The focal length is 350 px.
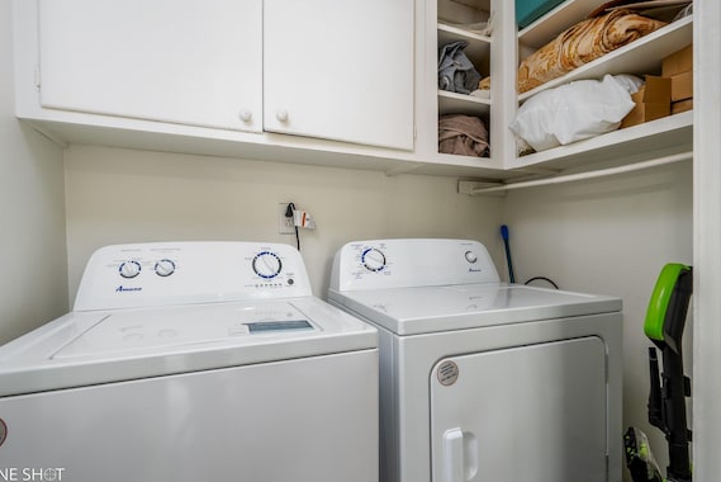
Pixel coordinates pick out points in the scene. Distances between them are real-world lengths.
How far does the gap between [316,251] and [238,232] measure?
33 centimetres

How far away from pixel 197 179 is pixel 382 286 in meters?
0.83

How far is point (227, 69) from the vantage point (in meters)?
1.06

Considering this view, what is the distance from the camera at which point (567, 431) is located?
1.00m

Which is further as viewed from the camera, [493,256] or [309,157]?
[493,256]

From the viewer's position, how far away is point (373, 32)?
4.07 ft

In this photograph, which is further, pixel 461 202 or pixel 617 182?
pixel 461 202

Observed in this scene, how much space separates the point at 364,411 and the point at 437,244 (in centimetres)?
92

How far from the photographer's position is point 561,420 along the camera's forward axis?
0.99 m

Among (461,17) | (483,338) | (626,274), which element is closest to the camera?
(483,338)

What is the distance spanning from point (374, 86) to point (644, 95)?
2.81 ft

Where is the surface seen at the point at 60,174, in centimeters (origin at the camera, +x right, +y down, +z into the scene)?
(-100, -22, 117)

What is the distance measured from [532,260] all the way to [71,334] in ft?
6.01

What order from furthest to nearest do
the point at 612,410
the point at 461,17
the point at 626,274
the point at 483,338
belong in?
1. the point at 461,17
2. the point at 626,274
3. the point at 612,410
4. the point at 483,338

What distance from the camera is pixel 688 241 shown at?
1.18 m

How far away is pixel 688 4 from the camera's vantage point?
1.03 meters

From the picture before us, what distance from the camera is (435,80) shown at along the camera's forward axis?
1.37 m

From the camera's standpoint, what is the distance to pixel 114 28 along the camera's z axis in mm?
955

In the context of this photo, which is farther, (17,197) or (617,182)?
(617,182)

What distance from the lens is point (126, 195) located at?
127cm

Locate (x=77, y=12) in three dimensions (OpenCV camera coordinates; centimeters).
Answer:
(-74, -60, 92)

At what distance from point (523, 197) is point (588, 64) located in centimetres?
75

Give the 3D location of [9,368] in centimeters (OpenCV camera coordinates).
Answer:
(-54, 20, 55)
